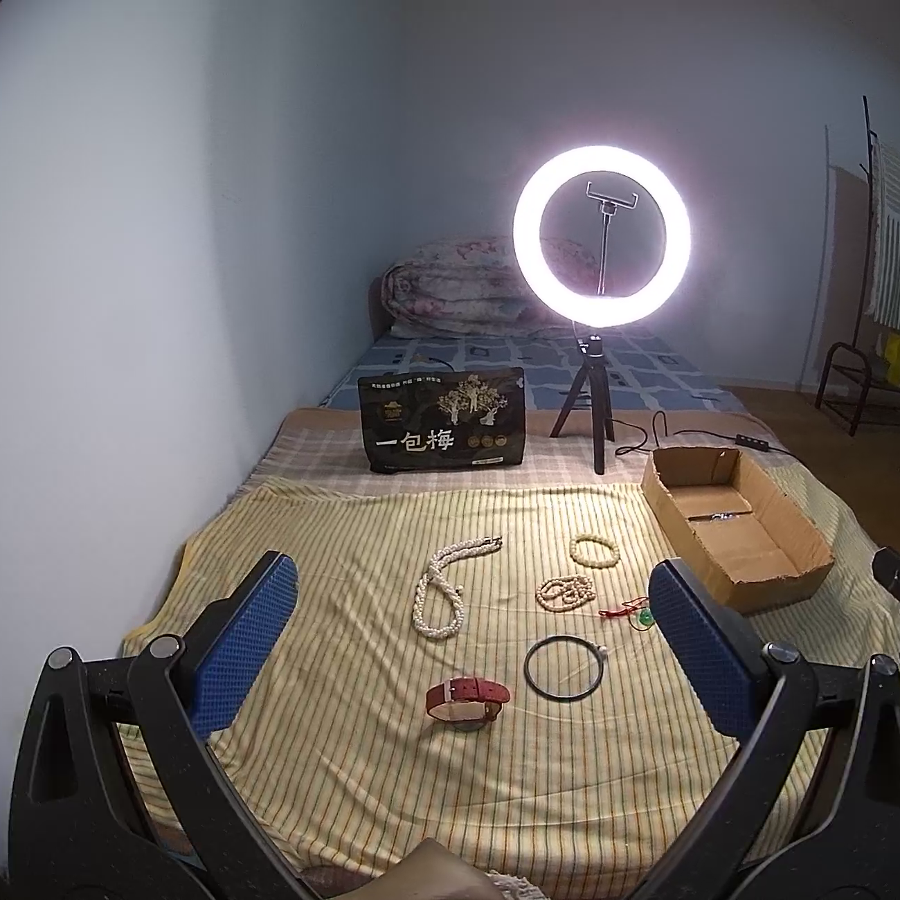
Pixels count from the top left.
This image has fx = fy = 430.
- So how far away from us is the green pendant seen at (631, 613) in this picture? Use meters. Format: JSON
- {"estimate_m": 0.384}
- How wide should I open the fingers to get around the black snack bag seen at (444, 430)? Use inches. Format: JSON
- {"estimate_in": 5.6}
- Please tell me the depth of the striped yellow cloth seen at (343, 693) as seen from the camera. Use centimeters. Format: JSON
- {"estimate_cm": 30.9}
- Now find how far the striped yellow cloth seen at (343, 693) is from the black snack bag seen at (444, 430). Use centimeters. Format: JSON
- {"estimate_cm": 39.0}
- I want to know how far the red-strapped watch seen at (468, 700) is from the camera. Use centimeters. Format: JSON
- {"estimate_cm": 26.8}
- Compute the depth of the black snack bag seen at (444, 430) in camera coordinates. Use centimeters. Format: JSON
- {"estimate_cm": 61.5}
